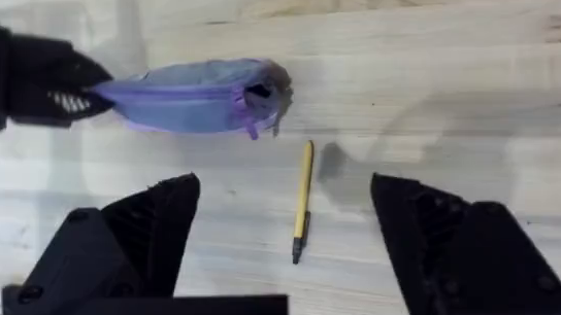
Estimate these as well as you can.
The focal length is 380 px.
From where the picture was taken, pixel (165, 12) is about 19 in away.
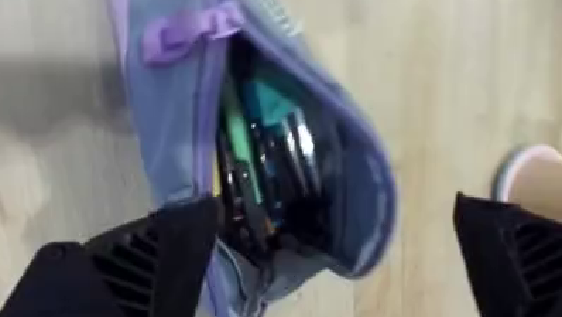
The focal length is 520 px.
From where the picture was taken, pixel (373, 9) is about 14 in away.
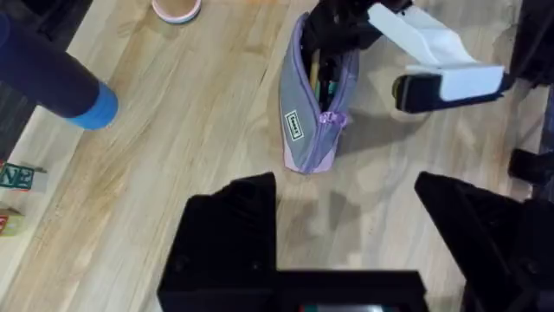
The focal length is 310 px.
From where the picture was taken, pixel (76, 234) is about 18 in away.
